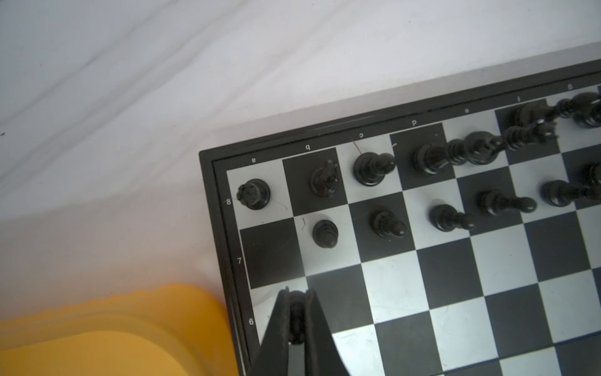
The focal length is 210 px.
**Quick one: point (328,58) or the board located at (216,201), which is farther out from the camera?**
point (328,58)

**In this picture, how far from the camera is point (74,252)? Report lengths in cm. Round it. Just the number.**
15

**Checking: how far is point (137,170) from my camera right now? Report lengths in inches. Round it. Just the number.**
6

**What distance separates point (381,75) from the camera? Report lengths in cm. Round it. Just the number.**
16

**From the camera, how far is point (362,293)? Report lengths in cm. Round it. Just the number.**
13

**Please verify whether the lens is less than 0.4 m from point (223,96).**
Yes

